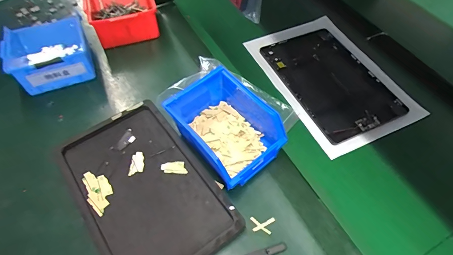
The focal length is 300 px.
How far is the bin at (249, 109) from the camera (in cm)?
42.9
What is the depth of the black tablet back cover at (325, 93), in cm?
55.2
